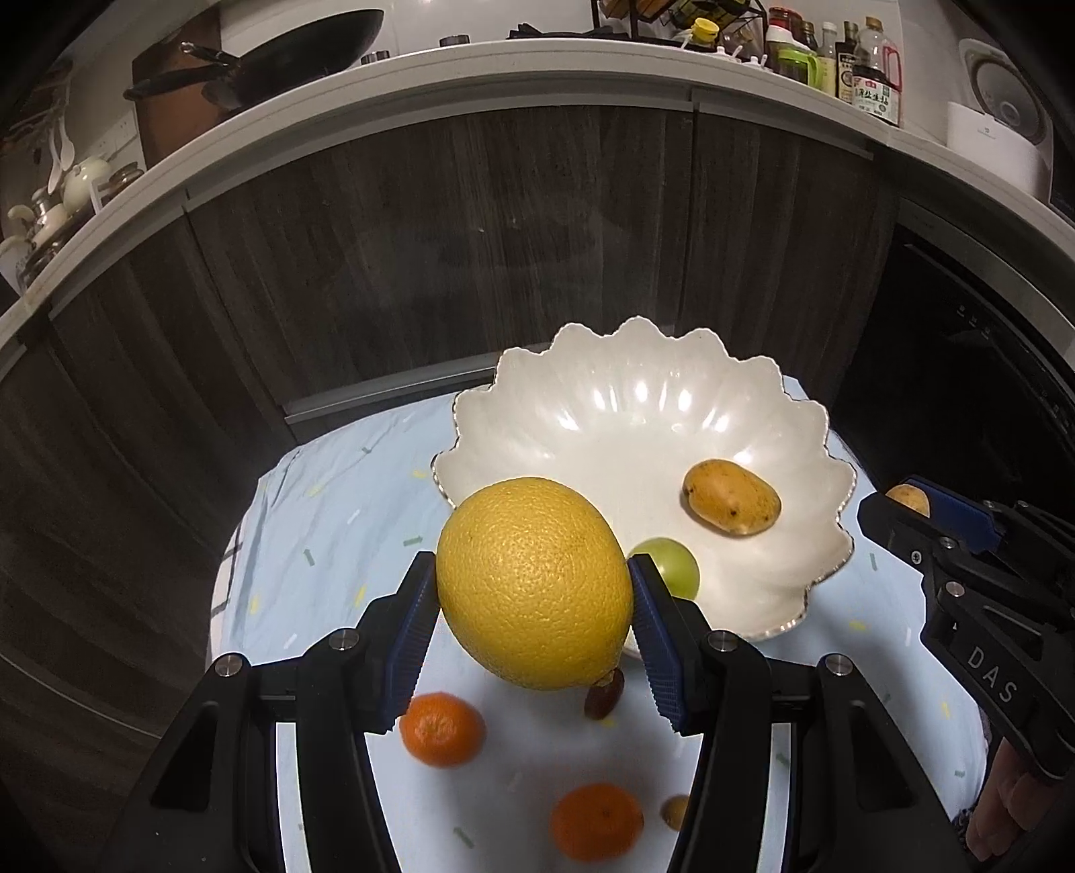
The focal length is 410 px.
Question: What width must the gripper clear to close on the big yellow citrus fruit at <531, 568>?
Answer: 4.7 cm.

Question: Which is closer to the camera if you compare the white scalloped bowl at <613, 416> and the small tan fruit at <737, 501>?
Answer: The small tan fruit.

